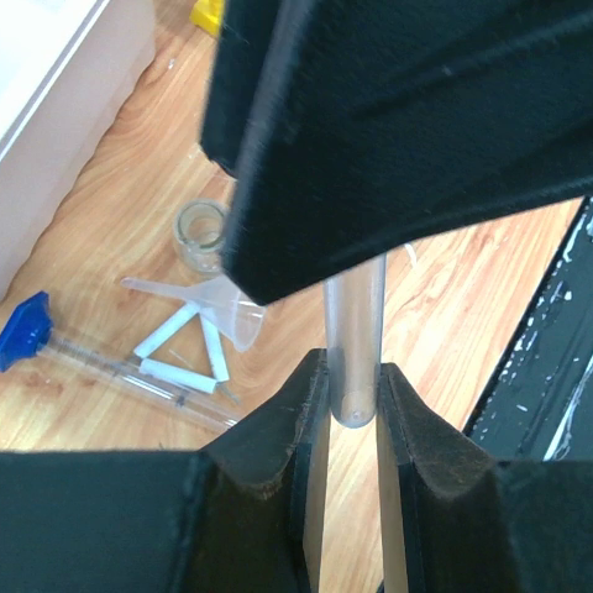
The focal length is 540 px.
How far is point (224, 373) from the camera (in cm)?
38.7
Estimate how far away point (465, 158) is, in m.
0.074
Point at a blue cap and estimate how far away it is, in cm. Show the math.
Location: (21, 340)
Edge pixels: (4, 371), (48, 295)
Span in pixels = √((48 - 4)² + (371 - 295)²) = 88 px
Actual span ≈ 5.6 cm
Distance = focal length × actual span / span in pixels = 540 × 5.6 / 88 = 34.4 cm
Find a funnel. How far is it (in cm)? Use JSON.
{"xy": [229, 309], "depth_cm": 38.3}
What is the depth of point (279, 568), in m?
0.060
